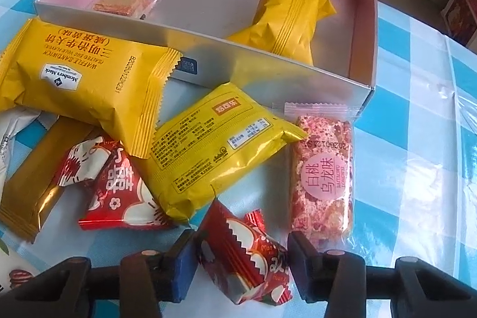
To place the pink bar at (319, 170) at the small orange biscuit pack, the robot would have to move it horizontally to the left in the image.
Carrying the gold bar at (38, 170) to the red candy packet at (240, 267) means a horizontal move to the right in the frame.
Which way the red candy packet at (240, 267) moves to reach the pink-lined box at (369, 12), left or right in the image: right.
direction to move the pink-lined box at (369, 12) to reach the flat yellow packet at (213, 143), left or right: left
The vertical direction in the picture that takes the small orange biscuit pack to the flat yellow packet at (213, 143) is down.
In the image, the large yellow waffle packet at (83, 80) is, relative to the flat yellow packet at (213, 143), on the left.
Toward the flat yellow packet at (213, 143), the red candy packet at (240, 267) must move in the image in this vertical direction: up.
